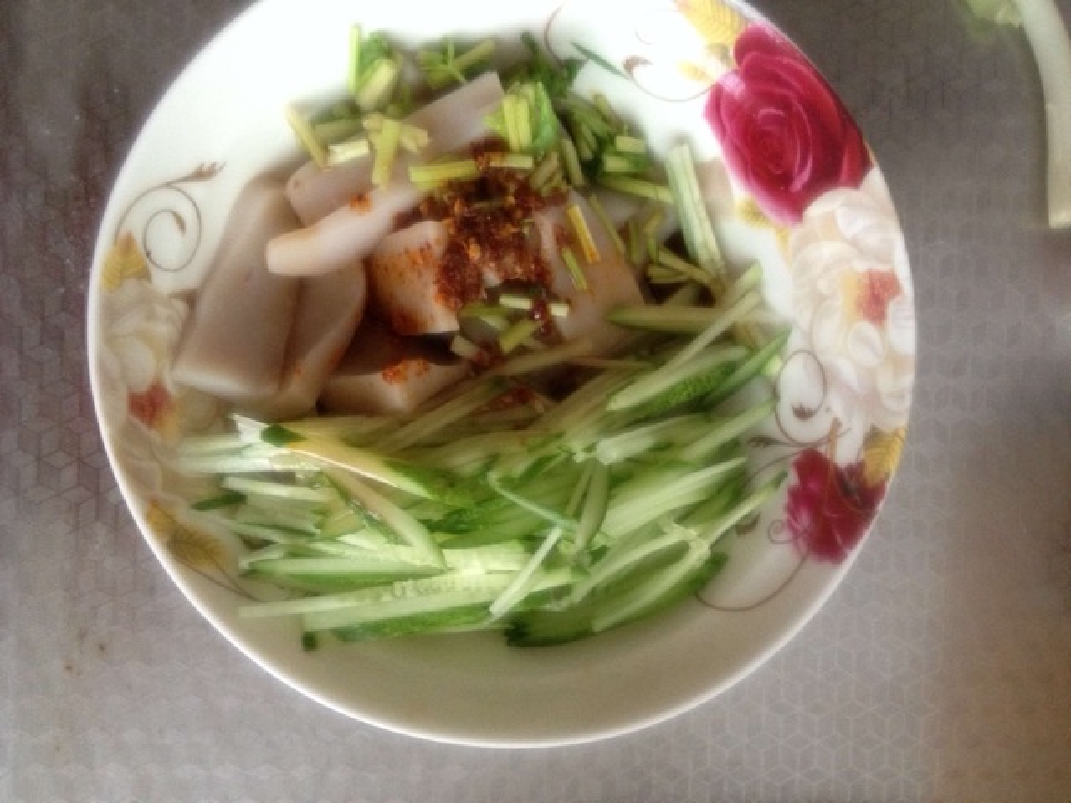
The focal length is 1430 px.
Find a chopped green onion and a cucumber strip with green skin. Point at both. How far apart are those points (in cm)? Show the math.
Chopped green onion: pixel (638, 188), depth ~ 35.5 cm
Cucumber strip with green skin: pixel (419, 599), depth ~ 33.7 cm
Difference in the image plane ~ 11.3 cm
Depth difference = 35.5 - 33.7 = 1.8 cm
Distance = sqrt(difference in the image plane**2 + depth difference**2) = sqrt(11.3**2 + 1.8**2) = 11.4 cm
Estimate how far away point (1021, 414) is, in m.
0.409
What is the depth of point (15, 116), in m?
0.392
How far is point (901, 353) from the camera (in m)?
0.338
